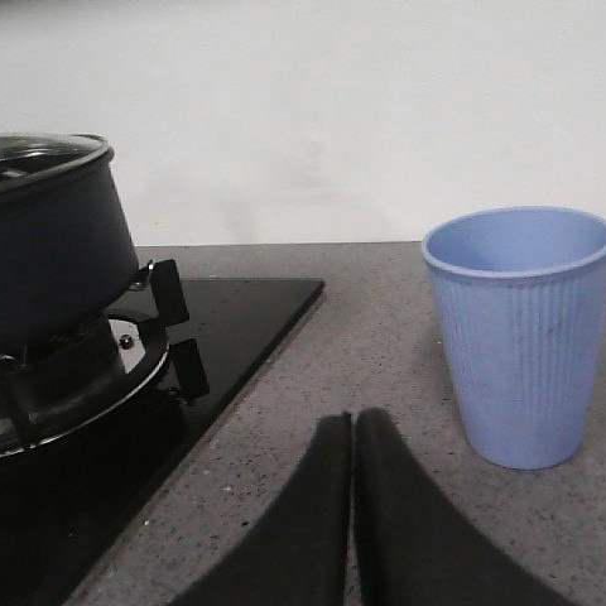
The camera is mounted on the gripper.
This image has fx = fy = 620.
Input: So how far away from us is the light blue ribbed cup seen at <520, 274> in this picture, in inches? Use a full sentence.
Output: The distance between the lens and the light blue ribbed cup seen at <520, 274> is 9.2 inches.
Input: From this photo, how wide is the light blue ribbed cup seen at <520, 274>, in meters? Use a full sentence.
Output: The estimated width of the light blue ribbed cup seen at <520, 274> is 0.066 meters.
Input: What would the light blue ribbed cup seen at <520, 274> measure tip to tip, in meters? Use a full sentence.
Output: Lengthwise, the light blue ribbed cup seen at <520, 274> comes in at around 0.121 meters.
